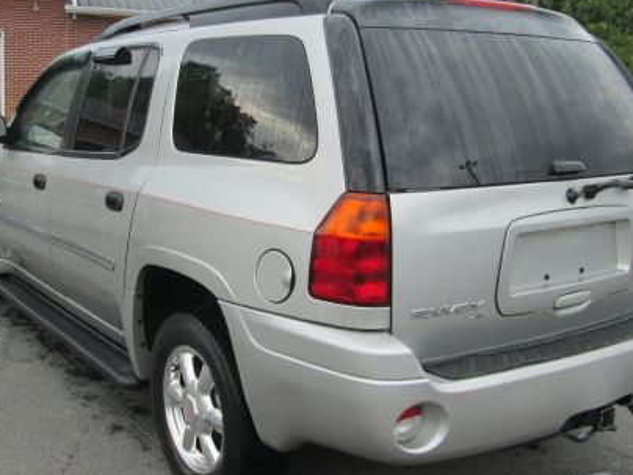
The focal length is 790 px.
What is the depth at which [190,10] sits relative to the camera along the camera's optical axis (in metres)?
3.41

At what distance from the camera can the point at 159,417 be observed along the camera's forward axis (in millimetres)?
3180

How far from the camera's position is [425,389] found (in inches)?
91.0

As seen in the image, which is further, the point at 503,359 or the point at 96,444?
the point at 96,444

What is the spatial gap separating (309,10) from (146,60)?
1.06 metres

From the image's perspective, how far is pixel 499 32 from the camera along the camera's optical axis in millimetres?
2853

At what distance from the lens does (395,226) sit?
2337 mm

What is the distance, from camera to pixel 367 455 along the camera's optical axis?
240 centimetres

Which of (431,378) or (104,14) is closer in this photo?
(431,378)

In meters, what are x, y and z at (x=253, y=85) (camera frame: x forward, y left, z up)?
(2.81, 0.23, 0.55)

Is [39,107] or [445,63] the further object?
[39,107]

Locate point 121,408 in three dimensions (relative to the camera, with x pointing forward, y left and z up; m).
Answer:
(3.84, 0.95, -0.83)

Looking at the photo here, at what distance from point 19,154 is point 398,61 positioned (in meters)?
2.84

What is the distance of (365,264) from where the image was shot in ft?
7.67

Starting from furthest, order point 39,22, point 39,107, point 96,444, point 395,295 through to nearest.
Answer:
point 39,22, point 39,107, point 96,444, point 395,295

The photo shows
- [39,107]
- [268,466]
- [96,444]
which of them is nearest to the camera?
[268,466]

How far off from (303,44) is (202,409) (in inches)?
54.1

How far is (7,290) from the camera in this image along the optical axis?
4799 millimetres

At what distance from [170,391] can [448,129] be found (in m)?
1.50

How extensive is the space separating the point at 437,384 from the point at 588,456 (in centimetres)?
146

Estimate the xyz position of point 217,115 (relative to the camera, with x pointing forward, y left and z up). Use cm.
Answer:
(296, 38, 46)

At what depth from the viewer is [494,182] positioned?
2549 millimetres

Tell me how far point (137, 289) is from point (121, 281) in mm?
150
